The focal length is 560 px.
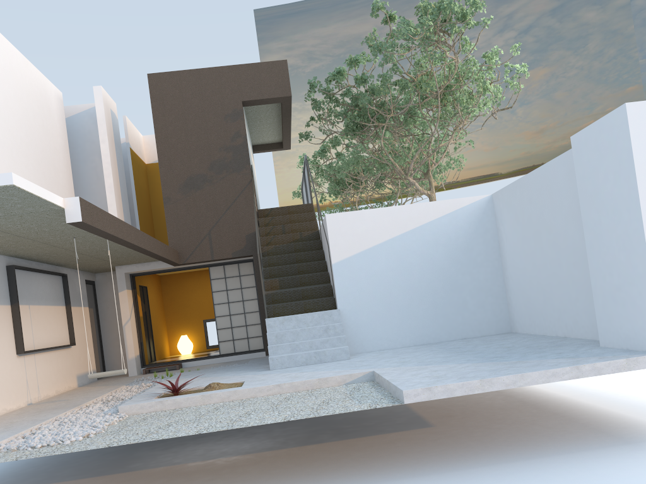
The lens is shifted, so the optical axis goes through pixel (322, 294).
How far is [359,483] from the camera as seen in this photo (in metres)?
4.79

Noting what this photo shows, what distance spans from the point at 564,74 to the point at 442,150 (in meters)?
6.93

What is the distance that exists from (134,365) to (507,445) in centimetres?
783

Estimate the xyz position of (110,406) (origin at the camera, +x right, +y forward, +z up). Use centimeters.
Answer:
(-261, 685, -138)

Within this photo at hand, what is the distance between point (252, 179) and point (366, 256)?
3.33 m

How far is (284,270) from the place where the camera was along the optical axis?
31.7ft

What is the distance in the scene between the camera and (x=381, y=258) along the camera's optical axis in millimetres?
8839

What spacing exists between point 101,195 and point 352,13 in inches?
622

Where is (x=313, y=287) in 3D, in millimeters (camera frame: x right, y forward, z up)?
(-155, 9412, 127)

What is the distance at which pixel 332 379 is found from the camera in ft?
20.8

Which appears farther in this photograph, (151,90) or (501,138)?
(501,138)

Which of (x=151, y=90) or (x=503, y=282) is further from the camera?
(x=151, y=90)

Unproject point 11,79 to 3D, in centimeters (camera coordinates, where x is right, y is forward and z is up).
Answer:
(-500, 893, 346)

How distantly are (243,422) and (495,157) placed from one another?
755 inches

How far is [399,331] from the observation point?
8.82 meters

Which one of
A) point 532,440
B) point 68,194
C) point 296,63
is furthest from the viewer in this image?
point 296,63

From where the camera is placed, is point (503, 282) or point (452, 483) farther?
point (503, 282)

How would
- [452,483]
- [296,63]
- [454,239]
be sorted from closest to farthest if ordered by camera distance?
[452,483], [454,239], [296,63]

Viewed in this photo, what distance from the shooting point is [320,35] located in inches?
913

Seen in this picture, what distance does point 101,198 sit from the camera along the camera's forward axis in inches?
465

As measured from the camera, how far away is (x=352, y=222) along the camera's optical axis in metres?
8.83

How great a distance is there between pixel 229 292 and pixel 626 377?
734cm

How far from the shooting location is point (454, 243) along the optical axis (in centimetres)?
892
